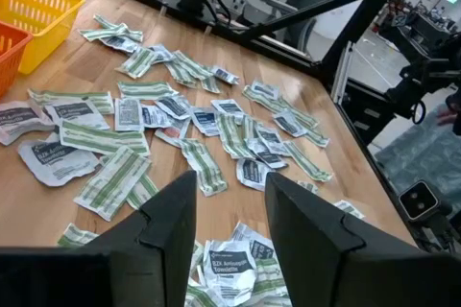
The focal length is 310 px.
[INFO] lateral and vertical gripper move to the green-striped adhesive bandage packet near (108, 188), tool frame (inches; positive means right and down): (-3.8, 3.2)
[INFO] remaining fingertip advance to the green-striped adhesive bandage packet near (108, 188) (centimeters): 14.7
